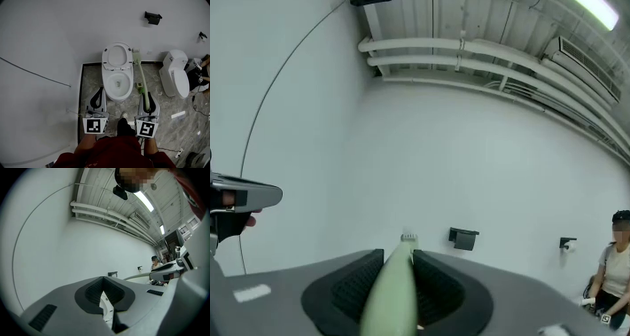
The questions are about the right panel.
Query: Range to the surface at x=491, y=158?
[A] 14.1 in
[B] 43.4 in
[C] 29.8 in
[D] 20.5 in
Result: [B] 43.4 in
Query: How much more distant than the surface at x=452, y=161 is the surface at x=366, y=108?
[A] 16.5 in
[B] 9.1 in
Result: [B] 9.1 in
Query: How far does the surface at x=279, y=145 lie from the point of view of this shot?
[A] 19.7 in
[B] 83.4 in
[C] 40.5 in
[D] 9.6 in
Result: [A] 19.7 in
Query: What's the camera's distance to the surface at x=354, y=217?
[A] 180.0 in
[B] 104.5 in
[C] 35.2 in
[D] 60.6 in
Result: [C] 35.2 in
